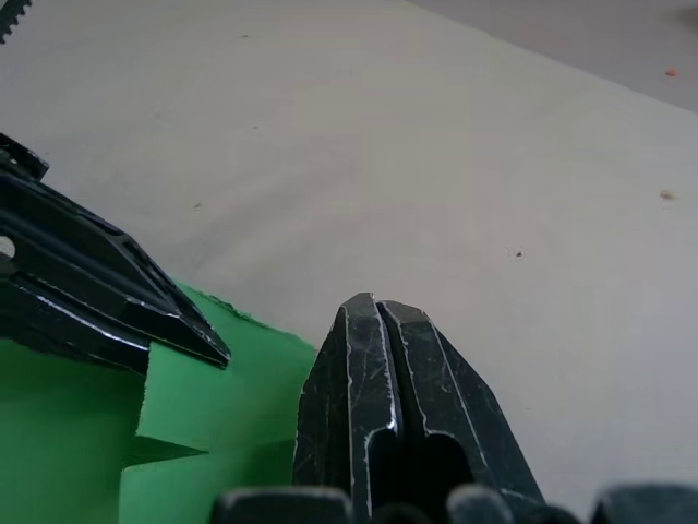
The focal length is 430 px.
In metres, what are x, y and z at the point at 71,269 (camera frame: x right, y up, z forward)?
(-0.065, -0.002, 0.099)

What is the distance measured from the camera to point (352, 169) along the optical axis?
0.173 metres

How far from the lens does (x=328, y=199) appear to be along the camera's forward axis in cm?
16.2

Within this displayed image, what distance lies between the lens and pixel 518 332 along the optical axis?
0.122 m

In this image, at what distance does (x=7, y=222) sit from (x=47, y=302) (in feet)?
0.068

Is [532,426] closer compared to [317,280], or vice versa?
[532,426]

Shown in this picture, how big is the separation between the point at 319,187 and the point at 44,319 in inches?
3.94

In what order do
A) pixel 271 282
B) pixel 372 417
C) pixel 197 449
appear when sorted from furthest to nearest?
1. pixel 271 282
2. pixel 197 449
3. pixel 372 417

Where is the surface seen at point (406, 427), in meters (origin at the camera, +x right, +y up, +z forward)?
(0.008, -0.024, 0.061)

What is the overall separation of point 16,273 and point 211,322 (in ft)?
0.156

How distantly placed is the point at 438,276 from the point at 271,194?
7.2 cm

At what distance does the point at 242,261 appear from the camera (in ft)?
0.464

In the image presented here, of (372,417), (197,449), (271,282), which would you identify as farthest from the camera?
(271,282)

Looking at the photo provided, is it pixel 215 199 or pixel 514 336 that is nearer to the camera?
pixel 514 336

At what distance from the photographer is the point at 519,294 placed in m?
0.131

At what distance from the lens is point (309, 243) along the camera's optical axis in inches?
5.77

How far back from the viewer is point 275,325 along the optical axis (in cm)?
12.4

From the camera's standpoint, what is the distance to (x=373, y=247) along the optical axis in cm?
14.5

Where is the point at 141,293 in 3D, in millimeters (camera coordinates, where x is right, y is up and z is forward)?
(-51, -8, 103)

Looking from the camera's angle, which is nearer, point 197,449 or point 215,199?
point 197,449

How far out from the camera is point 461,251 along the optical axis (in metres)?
0.143
